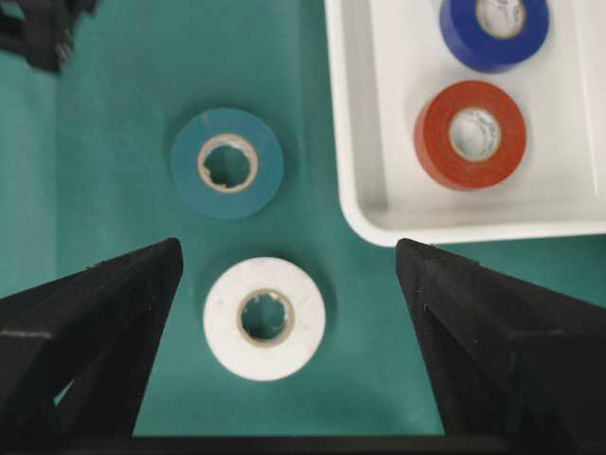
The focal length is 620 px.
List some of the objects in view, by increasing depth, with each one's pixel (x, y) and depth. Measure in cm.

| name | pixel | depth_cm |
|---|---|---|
| white tape roll | [301, 336] | 37.9 |
| blue tape roll | [240, 124] | 38.8 |
| red tape roll | [485, 106] | 41.1 |
| blue tape roll | [463, 33] | 41.3 |
| white plastic tray | [388, 58] | 42.3 |

